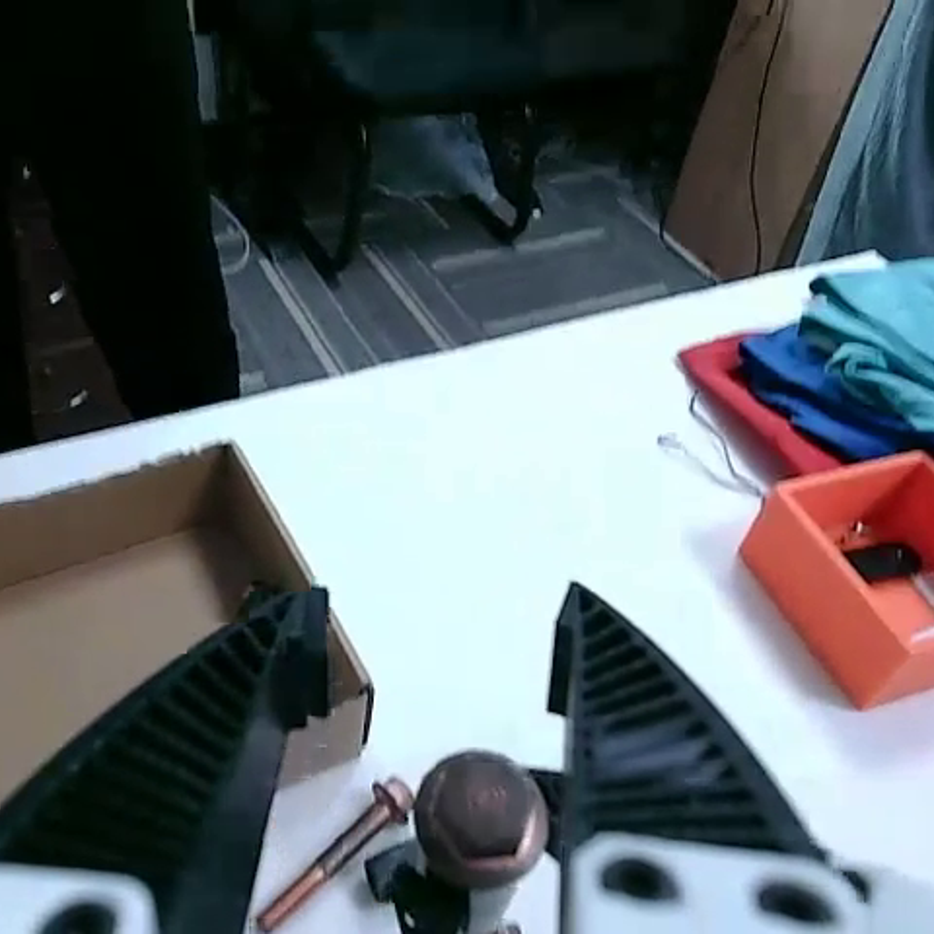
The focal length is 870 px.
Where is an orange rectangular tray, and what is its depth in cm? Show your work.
Location: (802, 594)
Opposite edges: (845, 467), (918, 691)
Size in the image = √((918 − 845)² + (691 − 467)²) = 236 px
True size ≈ 11.6 cm
Depth = focal length × true size / size in the image = 870 × 11.6 / 236 = 42.8 cm
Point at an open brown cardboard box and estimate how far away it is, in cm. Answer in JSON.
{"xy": [82, 524], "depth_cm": 43.7}
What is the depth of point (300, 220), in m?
2.074
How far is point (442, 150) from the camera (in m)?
2.338
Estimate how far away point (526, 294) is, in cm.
198.1
